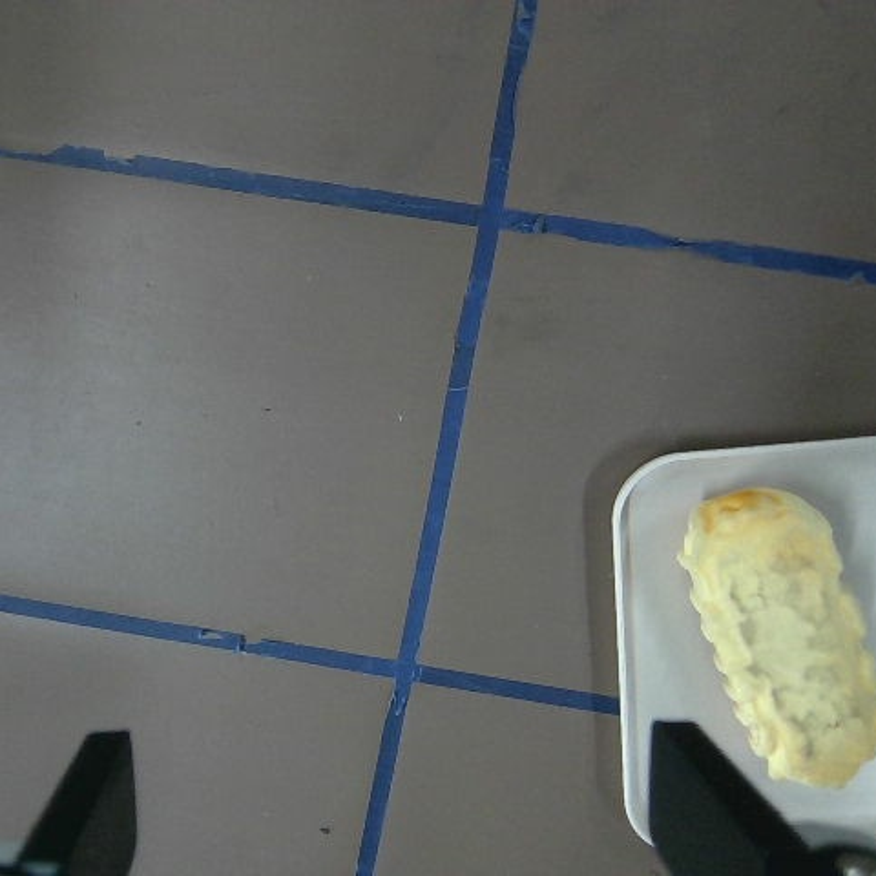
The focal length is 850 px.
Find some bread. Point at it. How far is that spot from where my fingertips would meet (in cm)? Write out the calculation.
Where the fingertips would meet: pixel (385, 743), depth ≈ 16.0 cm
Bread: pixel (783, 625), depth ≈ 38.6 cm
Ahead = object depth - fingertip depth = 38.6 - 16.0 = 22.6 cm
Right of the fingertips ≈ 19.8 cm
Down from the fingertips ≈ 2.8 cm
Straight-line distance = √(ahead² + right² + down²) = √(22.6² + 19.8² + 2.8²) = 30.2 cm
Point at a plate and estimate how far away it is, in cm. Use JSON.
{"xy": [853, 475], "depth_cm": 41.1}
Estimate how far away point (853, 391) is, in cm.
40.6
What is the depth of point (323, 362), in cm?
42.1
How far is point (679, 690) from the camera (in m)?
0.437
